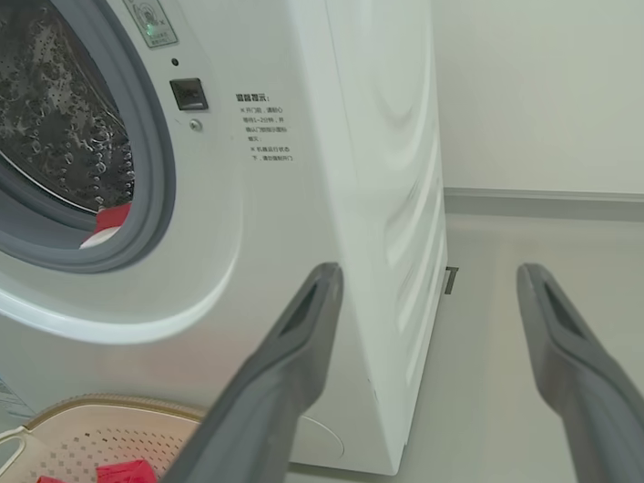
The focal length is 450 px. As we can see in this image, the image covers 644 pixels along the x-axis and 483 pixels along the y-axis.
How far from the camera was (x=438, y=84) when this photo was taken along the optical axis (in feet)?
2.89

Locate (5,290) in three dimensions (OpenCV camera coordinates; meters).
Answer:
(-0.348, 0.056, 0.556)

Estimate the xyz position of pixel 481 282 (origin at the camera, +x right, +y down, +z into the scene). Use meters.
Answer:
(0.311, 0.079, 0.845)

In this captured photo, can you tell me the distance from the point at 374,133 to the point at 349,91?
6.6 cm

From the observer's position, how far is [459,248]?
962mm

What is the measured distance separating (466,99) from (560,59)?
0.620ft

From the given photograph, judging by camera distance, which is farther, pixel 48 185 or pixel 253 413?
pixel 48 185

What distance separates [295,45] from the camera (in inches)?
11.01

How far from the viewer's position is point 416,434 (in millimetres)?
591

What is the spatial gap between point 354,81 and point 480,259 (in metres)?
0.65

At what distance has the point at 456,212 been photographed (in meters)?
1.10

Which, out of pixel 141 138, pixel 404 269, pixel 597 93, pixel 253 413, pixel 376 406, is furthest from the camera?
pixel 597 93

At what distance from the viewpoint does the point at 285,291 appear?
15.43 inches

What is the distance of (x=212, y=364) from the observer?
486mm

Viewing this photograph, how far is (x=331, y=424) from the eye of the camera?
0.49 meters

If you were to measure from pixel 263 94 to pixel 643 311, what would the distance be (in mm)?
732

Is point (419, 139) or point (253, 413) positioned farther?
point (419, 139)

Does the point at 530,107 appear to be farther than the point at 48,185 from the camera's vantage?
Yes

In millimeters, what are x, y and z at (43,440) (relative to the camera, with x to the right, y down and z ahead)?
(-324, 234, 564)

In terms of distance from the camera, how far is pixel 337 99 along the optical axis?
329mm

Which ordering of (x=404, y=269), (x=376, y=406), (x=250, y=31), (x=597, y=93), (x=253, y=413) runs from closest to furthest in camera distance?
(x=253, y=413) → (x=250, y=31) → (x=376, y=406) → (x=404, y=269) → (x=597, y=93)

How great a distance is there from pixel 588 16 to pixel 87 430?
3.231ft

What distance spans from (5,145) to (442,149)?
0.72m
